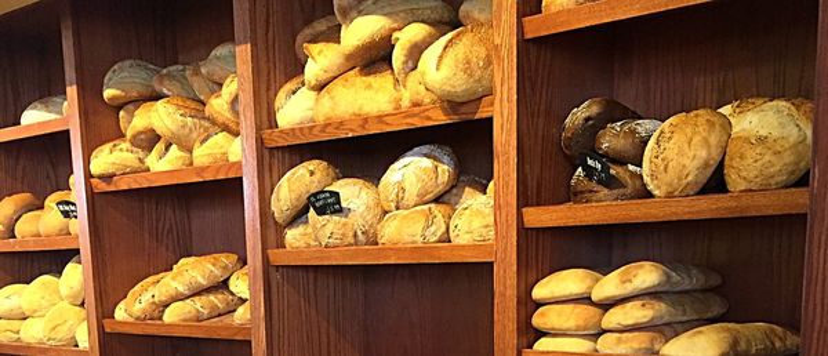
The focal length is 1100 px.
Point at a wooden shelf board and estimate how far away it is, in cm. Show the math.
Position in the image: (669, 210)
Edges: (523, 218), (807, 199)
Size in pixels = √((807 − 523)² + (218 − 199)²) = 285 px
True size ≈ 78.3 cm
Distance from the camera = focal length × true size ÷ size in pixels = 1100 × 78.3 ÷ 285 = 302.2 cm
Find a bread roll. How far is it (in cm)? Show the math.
Position in the image: (653, 280)
Edges: (592, 289), (718, 273)
Size in pixels = √((718 − 592)² + (289 − 273)²) = 127 px
True size ≈ 36.5 cm
Distance from the camera = focal length × true size ÷ size in pixels = 1100 × 36.5 ÷ 127 = 316.1 cm
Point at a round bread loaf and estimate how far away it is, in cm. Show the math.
Position in the image: (685, 152)
Edges: (650, 192), (719, 113)
Size in pixels = √((719 − 650)² + (192 − 113)²) = 105 px
True size ≈ 29.1 cm
Distance from the camera = focal length × true size ÷ size in pixels = 1100 × 29.1 ÷ 105 = 304.9 cm
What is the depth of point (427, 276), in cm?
425.7
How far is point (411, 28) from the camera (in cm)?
365.7
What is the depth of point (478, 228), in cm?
349.7
